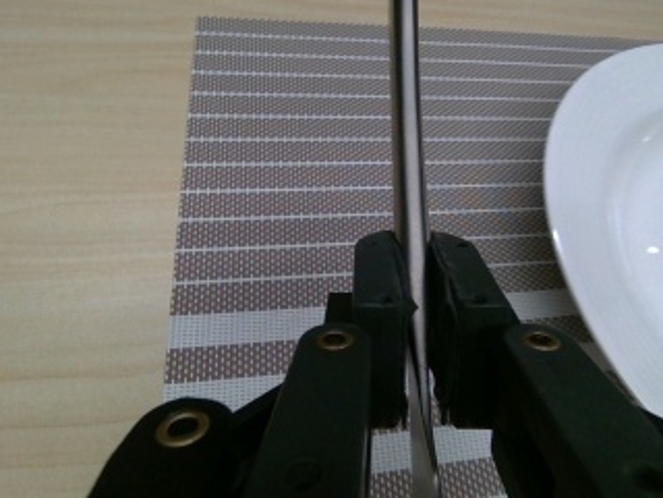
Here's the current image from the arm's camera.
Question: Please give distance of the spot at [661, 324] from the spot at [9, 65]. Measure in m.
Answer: 0.287 m

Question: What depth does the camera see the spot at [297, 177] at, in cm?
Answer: 18.8 cm

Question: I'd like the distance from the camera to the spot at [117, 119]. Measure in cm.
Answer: 19.5 cm

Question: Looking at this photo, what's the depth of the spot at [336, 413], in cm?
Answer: 5.8 cm

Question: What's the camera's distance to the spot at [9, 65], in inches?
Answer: 8.0 in

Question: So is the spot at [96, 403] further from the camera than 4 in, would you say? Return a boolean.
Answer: true

